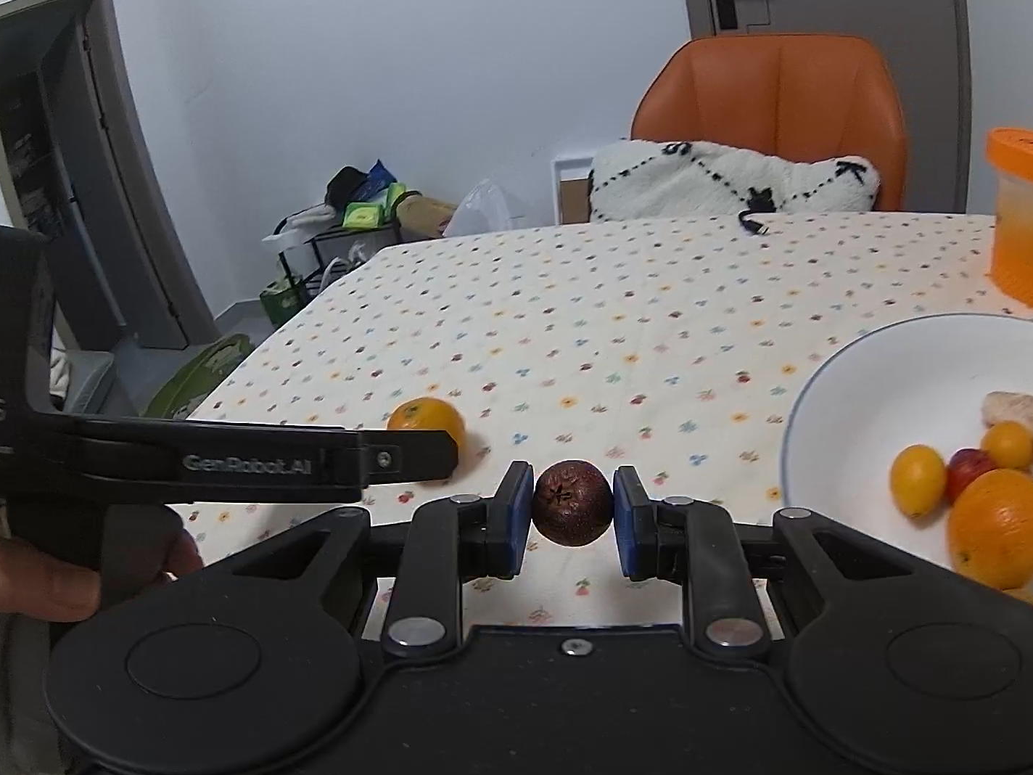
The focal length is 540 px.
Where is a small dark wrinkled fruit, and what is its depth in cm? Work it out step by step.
Location: (571, 496)
Endpoints: (572, 460), (572, 546)
Apparent size = 546 - 460 = 86 px
True size ≈ 2.1 cm
Distance from the camera = focal length · true size / apparent size = 540 · 2.1 / 86 = 13.2 cm
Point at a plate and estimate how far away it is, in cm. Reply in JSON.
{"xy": [918, 379], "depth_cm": 21.1}
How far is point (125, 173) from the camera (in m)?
1.83
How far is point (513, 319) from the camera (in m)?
0.37
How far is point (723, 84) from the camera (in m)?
0.82
